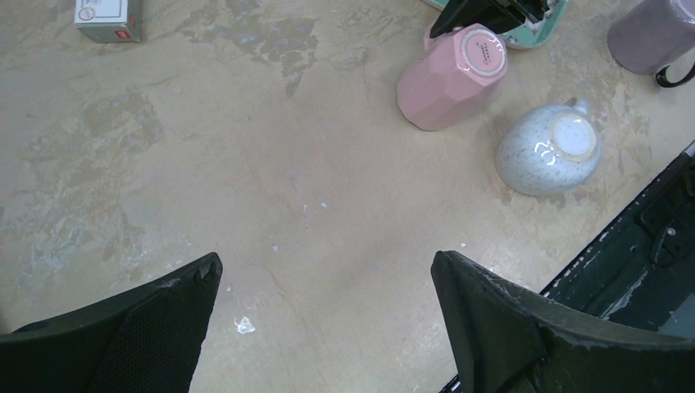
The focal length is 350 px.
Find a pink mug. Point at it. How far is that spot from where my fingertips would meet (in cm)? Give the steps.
Where the fingertips would meet: at (334, 259), depth ~ 14.8 cm
Pink mug: at (445, 86), depth ~ 34.6 cm
Forward = object depth - fingertip depth = 34.6 - 14.8 = 19.8 cm
Right of the fingertips ~ 9.9 cm
Down from the fingertips ~ -13.7 cm
Straight-line distance = sqrt(forward**2 + right**2 + down**2) = sqrt(19.8**2 + 9.9**2 + (-13.7)**2) = 26.0 cm
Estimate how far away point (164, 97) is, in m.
0.41
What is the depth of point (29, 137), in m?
0.38
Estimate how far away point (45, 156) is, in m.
0.38
